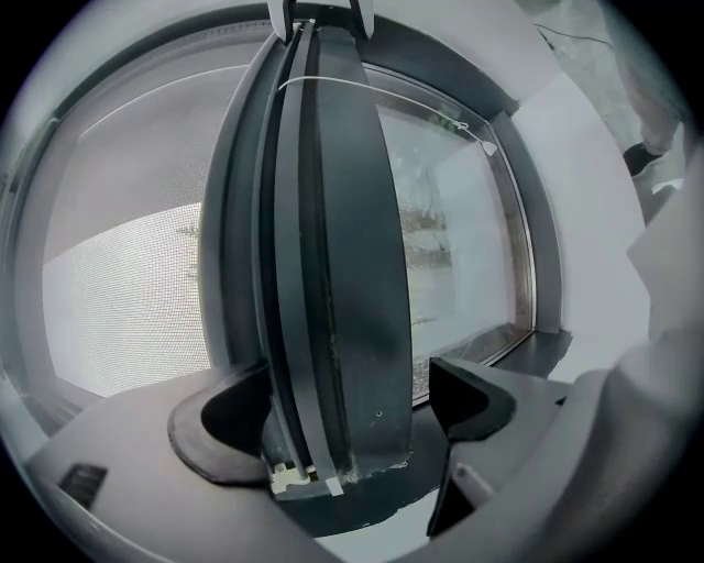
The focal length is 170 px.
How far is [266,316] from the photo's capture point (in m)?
0.086

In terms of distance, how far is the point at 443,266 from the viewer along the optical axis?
1.012 feet

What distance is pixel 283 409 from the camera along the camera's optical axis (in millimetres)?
84

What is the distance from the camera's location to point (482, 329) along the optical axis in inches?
13.63

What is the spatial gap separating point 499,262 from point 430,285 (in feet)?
1.082

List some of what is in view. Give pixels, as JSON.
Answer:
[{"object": "bar", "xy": [331, 276]}]

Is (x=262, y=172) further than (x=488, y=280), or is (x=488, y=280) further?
(x=488, y=280)

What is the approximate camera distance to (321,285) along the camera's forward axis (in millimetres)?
91

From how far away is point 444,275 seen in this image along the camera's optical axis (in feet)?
1.007

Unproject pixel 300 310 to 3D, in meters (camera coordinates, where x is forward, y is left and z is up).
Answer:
(0.088, 0.030, -0.016)

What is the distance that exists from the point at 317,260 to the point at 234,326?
2.62 inches

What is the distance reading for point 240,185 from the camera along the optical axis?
0.307 ft

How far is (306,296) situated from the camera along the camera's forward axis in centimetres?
9.1

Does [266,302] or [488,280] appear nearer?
[266,302]

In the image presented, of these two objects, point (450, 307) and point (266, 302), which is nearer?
point (266, 302)

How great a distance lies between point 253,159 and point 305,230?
0.073m

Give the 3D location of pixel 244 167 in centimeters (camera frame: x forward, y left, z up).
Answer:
(9.4, 8.0, 8.2)

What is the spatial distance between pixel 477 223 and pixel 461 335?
30.6 cm
